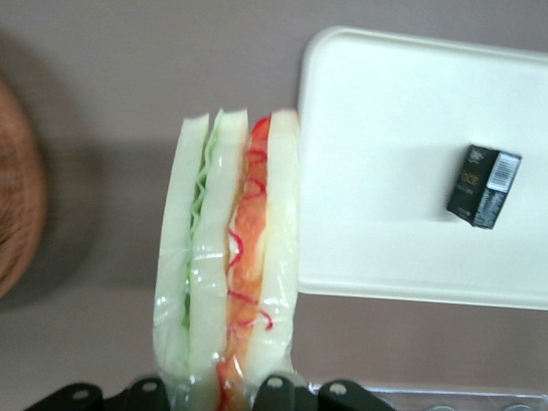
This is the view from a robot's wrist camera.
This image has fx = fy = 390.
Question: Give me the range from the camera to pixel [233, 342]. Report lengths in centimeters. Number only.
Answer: 11.9

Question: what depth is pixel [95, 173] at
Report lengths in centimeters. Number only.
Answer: 38.3

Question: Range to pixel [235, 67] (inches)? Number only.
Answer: 14.4

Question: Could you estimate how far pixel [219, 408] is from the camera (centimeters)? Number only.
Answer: 11.1

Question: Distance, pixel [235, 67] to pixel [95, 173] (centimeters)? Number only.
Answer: 17.2

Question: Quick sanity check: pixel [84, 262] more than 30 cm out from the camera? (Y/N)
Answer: Y

